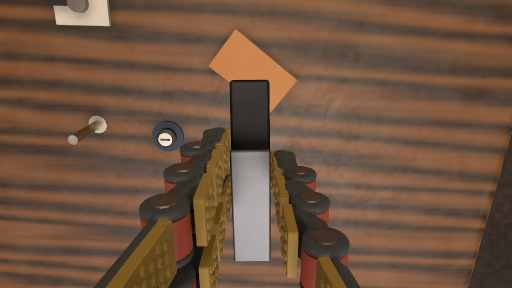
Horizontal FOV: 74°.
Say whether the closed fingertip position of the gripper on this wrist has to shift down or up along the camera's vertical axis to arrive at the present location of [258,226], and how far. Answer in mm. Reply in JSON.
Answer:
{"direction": "down", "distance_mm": 29}

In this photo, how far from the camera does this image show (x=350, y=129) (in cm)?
64.7

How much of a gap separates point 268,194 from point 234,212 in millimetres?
22

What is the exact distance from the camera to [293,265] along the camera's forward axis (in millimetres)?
114

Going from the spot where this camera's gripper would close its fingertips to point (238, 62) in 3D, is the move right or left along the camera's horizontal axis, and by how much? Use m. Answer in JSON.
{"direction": "left", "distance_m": 0.028}

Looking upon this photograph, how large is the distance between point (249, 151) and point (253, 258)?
68mm

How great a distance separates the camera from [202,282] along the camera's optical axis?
116mm

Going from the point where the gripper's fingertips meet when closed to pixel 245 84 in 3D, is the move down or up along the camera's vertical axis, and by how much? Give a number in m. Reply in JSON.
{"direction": "up", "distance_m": 0.051}

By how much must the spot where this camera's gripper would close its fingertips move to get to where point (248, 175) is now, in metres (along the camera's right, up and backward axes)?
(-0.001, 0.002, -0.016)

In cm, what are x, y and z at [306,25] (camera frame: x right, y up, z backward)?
(8.7, 20.4, -58.6)

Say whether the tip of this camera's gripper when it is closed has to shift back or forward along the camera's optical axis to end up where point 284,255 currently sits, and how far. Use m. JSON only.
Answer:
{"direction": "back", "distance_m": 0.052}

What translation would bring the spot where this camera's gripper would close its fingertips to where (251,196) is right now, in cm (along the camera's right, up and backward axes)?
(0.0, -1.0, -2.1)

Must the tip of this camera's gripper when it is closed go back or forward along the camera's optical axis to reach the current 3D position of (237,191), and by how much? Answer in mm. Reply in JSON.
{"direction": "forward", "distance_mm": 20}

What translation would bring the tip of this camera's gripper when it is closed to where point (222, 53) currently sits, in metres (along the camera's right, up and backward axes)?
(-0.055, 0.175, -0.423)

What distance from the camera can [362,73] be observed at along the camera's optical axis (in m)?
0.613

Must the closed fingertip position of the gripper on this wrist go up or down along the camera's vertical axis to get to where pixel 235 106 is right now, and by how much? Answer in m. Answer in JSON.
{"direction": "up", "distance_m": 0.039}

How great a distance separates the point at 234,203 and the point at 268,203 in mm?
19

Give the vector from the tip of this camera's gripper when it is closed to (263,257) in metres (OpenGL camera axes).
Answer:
(0.007, -0.049, -0.035)

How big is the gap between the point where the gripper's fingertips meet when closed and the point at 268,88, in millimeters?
53

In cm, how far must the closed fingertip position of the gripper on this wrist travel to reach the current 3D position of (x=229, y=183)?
1.8
